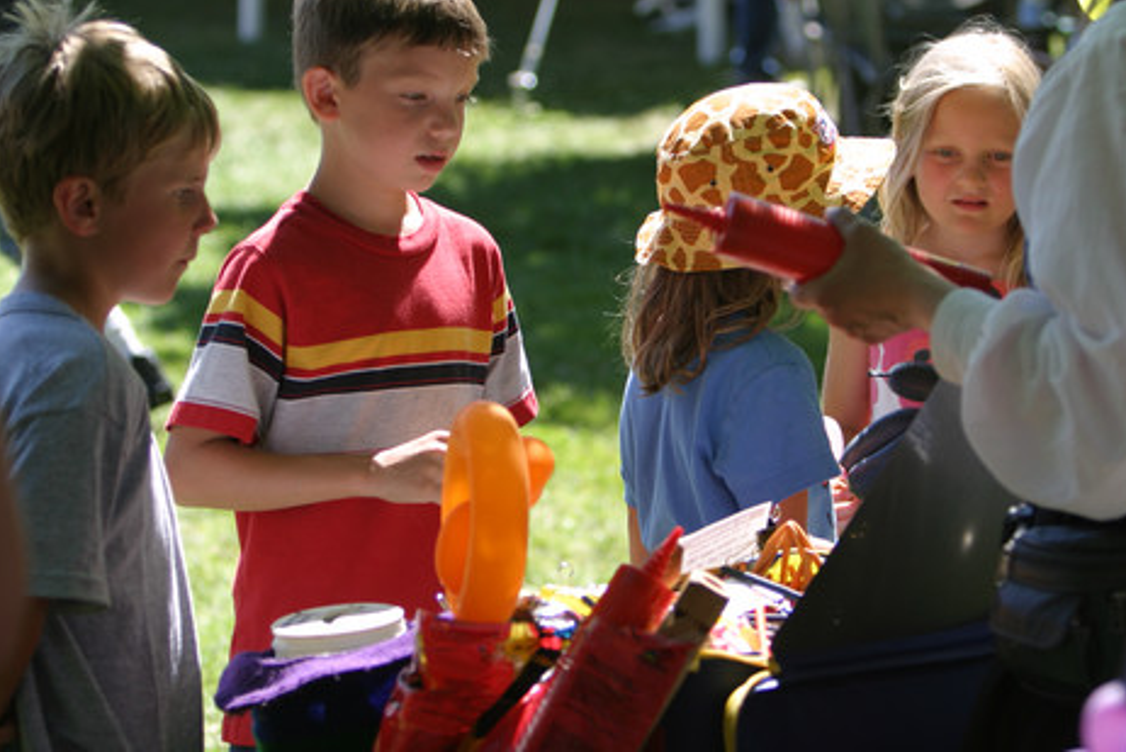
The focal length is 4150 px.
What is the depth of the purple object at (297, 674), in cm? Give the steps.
Endpoints: (214, 694), (415, 638)
Actual size ~ 15.2 cm
Size in pixels = sqrt((415 - 214)**2 + (694 - 638)**2) = 209 px
Distance = focal length * actual size / size in pixels = 4150 * 15.2 / 209 = 301.8 cm
